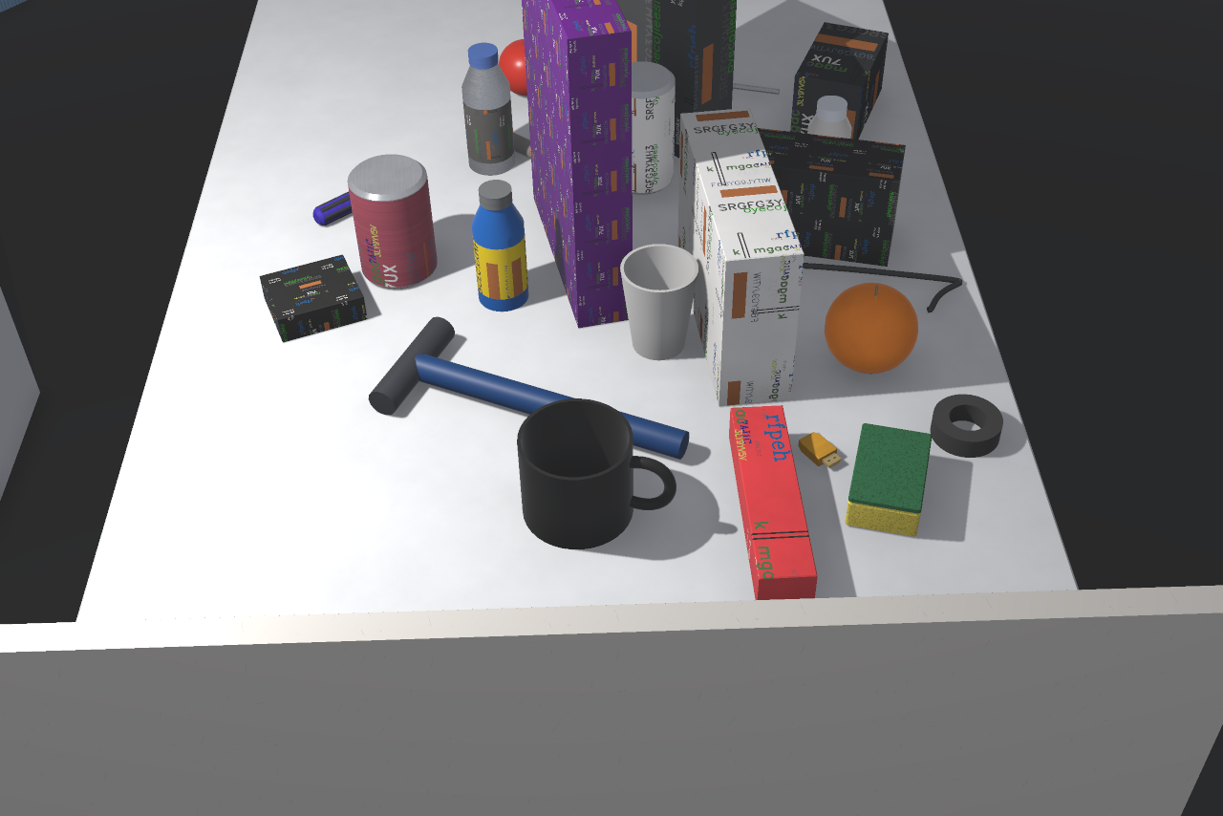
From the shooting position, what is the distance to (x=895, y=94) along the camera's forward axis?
5.519 ft

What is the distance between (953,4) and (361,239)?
2711 mm

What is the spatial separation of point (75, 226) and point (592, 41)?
2.212 m

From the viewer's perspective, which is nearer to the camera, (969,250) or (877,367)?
(877,367)

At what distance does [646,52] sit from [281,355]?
499 millimetres

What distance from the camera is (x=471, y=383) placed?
1.308 m

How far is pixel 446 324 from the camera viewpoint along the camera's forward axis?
4.472 feet

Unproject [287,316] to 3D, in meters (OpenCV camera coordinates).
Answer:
(-0.297, -0.084, 1.367)

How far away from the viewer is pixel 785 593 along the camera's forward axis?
113.8 centimetres

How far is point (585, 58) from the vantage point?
47.30 inches

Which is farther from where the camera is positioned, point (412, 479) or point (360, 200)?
point (360, 200)

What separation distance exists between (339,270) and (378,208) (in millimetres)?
82

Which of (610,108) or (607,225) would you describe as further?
(607,225)

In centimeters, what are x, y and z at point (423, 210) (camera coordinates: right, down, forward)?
(-17.6, -18.5, 139.7)

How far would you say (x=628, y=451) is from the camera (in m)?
1.161

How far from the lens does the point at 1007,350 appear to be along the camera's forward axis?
2.784m

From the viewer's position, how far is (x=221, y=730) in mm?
895
